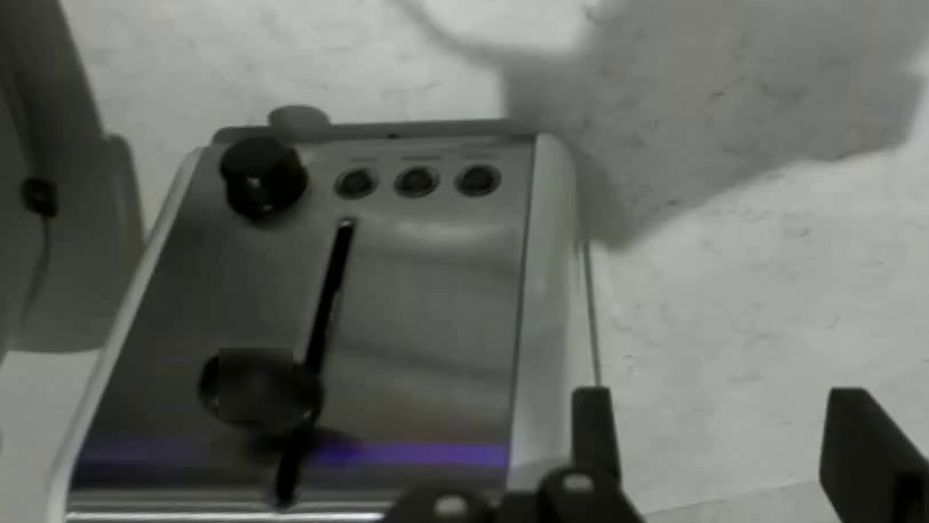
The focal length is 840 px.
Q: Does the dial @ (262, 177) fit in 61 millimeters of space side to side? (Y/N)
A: Y
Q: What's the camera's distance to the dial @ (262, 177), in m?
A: About 0.286 meters
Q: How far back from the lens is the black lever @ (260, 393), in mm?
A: About 220 millimeters
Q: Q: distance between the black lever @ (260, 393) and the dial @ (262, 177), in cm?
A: About 9.9 centimeters
